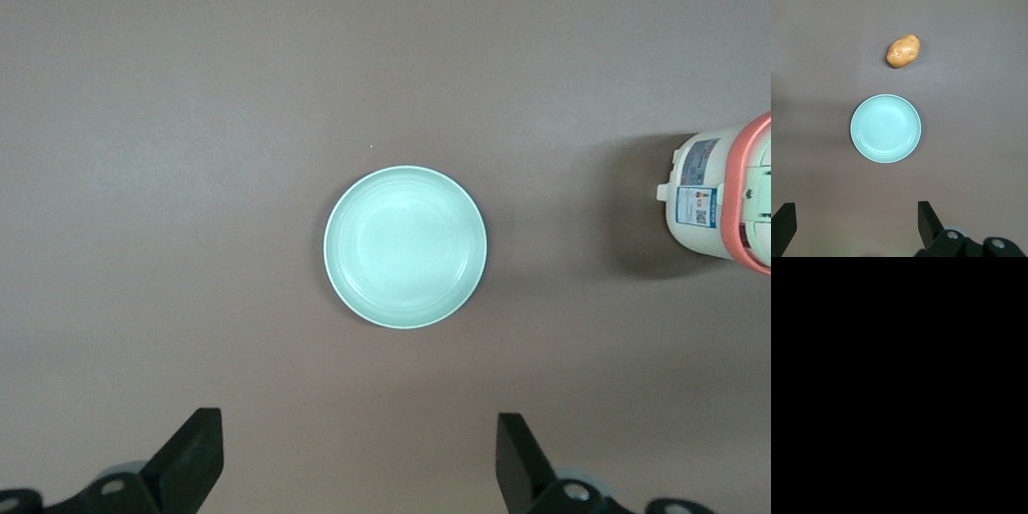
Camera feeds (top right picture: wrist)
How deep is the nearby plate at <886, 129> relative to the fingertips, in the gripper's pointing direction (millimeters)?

~441 millimeters

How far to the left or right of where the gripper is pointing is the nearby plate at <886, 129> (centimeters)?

Right by 4.9 centimeters

